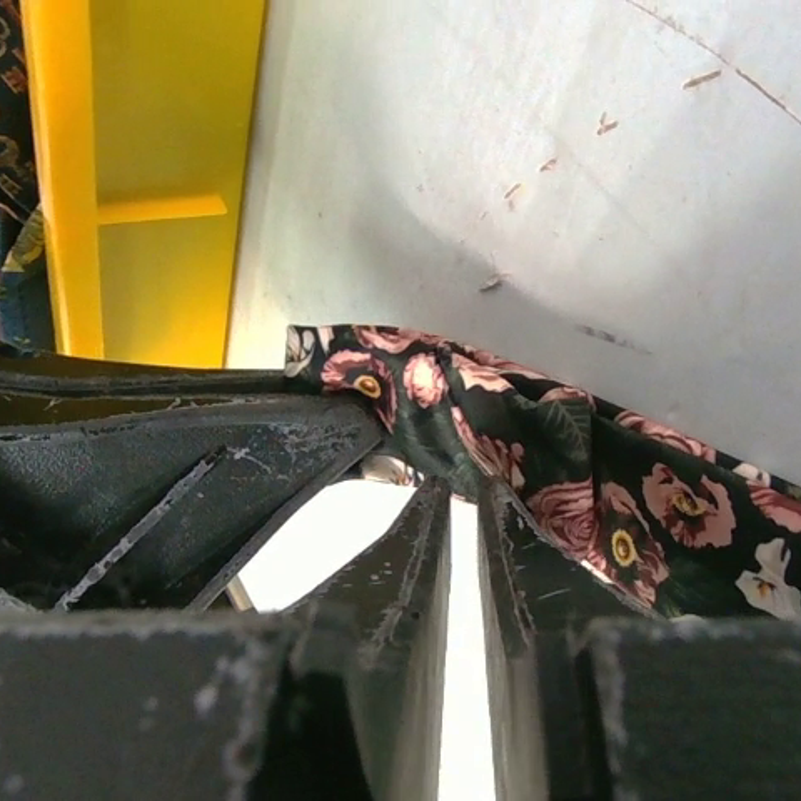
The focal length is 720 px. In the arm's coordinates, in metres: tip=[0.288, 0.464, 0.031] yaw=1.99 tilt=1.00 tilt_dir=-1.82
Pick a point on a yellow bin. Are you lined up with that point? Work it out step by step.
Yellow bin: pixel (142, 65)
Spot straight below the gripper: (469, 484)
Error right in the image: about -0.101 m
Error up in the image: about 0.088 m
Image right, in the arm's axes = (cos(yaw), sin(yaw)) = (cos(1.99), sin(1.99)) = (-0.407, 0.913)
Image up, in the arm's axes = (-sin(yaw), cos(yaw)) = (-0.913, -0.407)
Move = error right * image right + error up * image up = -0.101 * (-0.407, 0.913) + 0.088 * (-0.913, -0.407) = (-0.039, -0.128) m
New position = tip + move = (0.288, 0.464) + (-0.039, -0.128) = (0.249, 0.336) m
Length of the move = sqrt((-0.039)^2 + (-0.128)^2) = 0.134 m
Lined up (within 0.02 m)? 0.134 >= 0.02, so no
